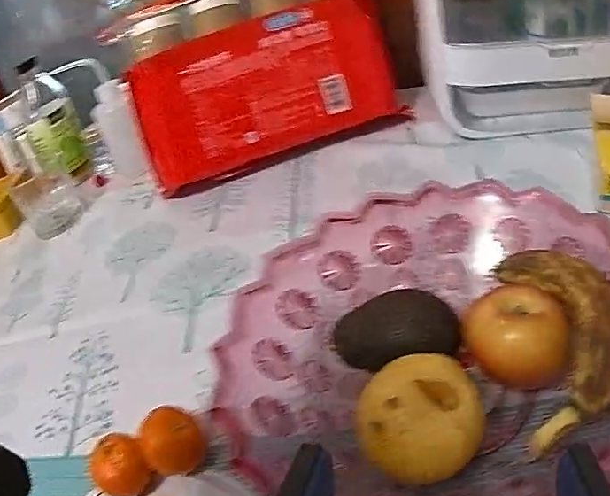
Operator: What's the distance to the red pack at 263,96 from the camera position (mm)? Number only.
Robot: 572
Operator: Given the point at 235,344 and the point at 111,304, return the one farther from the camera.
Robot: point at 111,304
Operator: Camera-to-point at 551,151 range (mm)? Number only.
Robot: 512
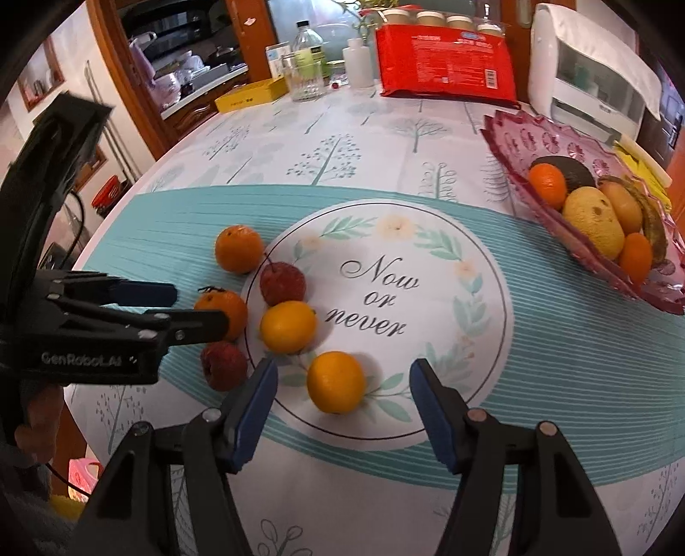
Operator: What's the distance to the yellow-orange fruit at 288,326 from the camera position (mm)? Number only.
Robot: 150
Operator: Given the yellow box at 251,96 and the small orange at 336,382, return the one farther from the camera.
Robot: yellow box
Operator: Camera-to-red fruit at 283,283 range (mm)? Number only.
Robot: 169
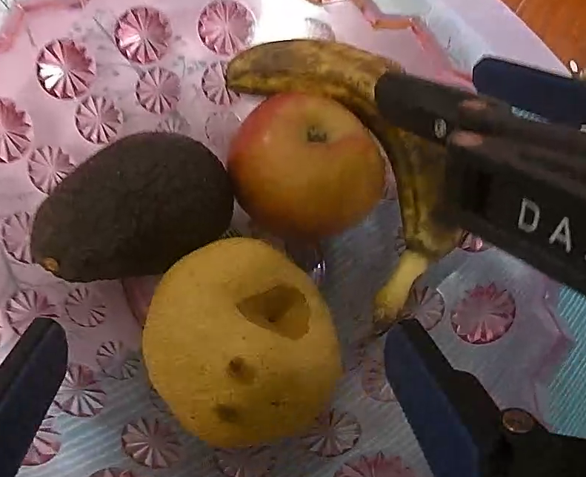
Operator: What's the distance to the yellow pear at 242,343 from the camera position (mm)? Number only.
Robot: 130
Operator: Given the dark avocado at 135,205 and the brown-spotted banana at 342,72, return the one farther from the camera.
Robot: brown-spotted banana
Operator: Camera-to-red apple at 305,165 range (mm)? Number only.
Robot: 172
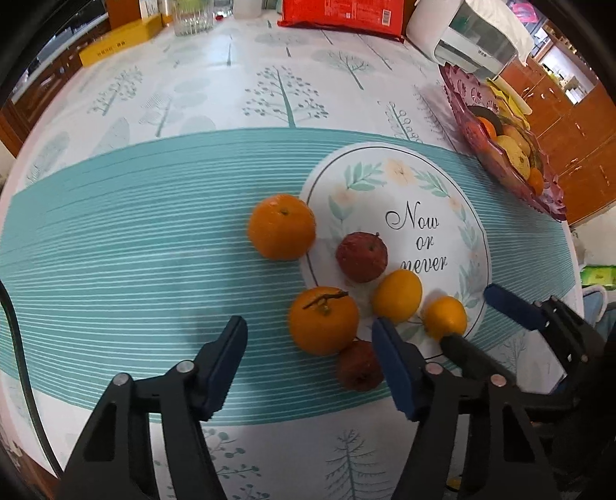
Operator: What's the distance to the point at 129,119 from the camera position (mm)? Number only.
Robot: 166
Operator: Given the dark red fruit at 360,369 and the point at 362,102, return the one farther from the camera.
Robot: point at 362,102
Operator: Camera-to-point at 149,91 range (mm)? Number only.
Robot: 181
